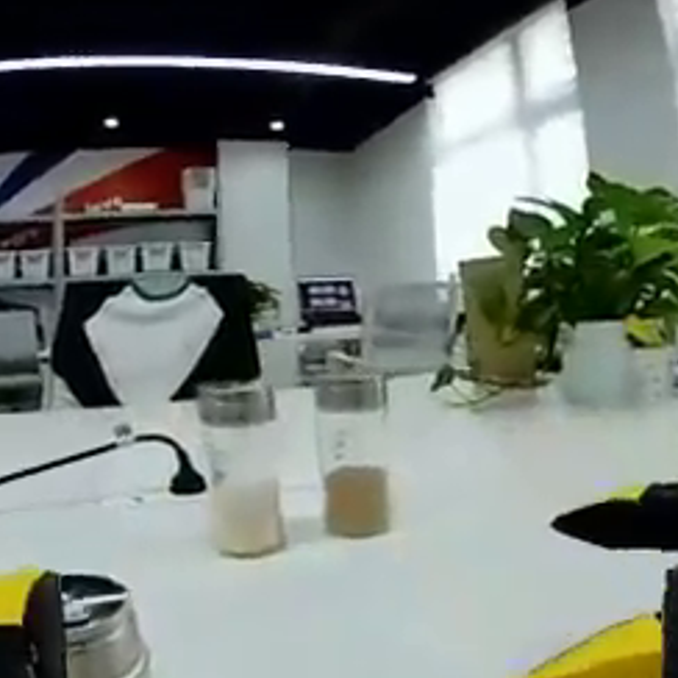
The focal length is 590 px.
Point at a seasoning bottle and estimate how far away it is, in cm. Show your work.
Pixel: (234, 409)
Edge pixels: (211, 473), (280, 466)
Size in the image = √((280 - 211)² + (473 - 466)²) = 69 px
True size ≈ 4.9 cm
Depth = focal length · true size / size in the image = 590 · 4.9 / 69 = 41.9 cm
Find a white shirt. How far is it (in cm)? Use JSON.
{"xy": [148, 340], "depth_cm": 121.2}
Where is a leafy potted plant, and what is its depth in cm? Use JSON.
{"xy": [612, 262], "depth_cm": 82.1}
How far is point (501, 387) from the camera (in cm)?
108.7
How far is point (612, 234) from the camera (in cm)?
82.6
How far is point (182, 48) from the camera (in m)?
3.941
